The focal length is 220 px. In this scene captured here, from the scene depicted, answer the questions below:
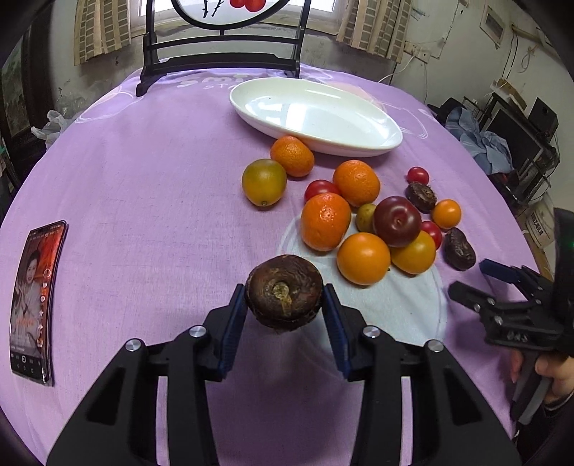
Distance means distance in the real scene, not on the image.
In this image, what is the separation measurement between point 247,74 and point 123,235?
44.9 centimetres

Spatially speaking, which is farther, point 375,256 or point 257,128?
point 257,128

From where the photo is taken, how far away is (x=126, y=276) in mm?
130

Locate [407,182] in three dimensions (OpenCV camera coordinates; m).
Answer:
(0.162, -0.070, 0.251)

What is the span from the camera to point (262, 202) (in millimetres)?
173

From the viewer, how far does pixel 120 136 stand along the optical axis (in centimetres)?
21.9

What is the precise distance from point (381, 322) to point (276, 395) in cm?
9.0

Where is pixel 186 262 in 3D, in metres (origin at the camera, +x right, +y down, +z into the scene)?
(-0.070, 0.019, 0.146)

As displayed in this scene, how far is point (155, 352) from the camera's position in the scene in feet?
0.218

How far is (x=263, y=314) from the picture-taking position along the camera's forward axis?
4.06 inches

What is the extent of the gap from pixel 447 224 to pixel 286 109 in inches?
10.76

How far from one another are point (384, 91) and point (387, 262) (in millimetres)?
572

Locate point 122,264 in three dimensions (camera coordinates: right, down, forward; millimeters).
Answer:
(-123, 22, 134)

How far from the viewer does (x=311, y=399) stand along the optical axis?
4.19 inches

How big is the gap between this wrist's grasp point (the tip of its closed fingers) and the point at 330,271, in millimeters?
48

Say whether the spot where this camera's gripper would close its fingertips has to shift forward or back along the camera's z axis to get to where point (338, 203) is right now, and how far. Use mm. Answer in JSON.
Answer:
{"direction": "forward", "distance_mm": 21}

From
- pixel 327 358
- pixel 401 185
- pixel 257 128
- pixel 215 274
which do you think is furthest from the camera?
pixel 401 185

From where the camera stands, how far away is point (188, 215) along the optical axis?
16.9 cm

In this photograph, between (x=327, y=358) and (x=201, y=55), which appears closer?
(x=327, y=358)

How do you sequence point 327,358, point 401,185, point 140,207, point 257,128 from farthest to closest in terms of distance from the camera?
point 401,185, point 257,128, point 140,207, point 327,358

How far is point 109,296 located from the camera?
0.390 feet

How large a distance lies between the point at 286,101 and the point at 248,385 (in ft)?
1.227

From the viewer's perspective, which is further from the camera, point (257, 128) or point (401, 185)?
point (401, 185)

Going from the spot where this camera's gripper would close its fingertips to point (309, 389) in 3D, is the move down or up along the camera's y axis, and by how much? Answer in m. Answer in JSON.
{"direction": "down", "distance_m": 0.059}

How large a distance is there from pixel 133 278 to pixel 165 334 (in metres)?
0.049

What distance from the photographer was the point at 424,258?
0.493ft

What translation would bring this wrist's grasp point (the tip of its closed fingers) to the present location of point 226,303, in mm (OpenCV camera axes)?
(-37, 9, 5)
